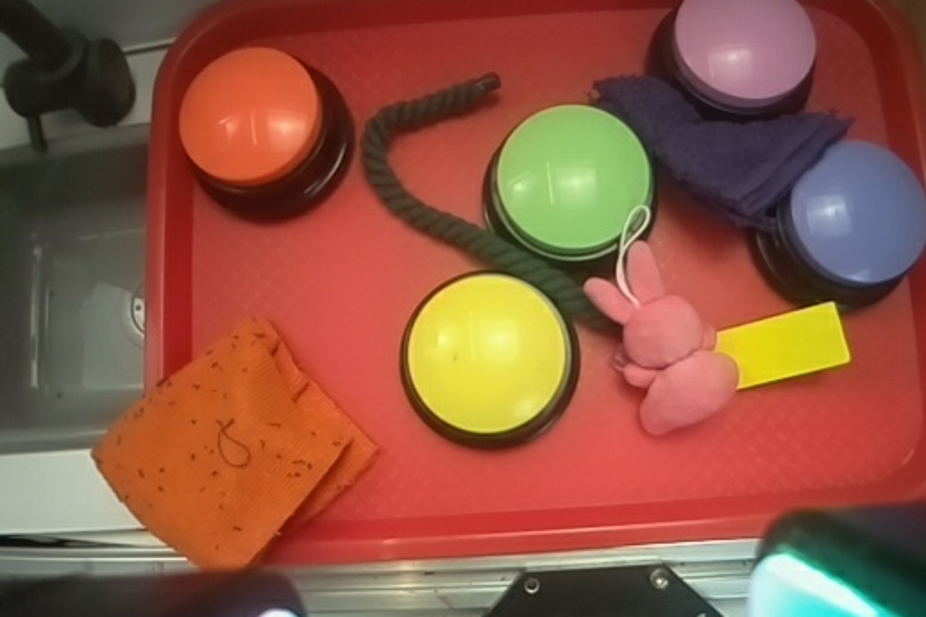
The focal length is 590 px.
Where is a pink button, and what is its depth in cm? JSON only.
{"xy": [744, 38], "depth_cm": 27.2}
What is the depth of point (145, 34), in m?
0.308
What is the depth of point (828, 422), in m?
0.299
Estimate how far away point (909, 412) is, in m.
0.301
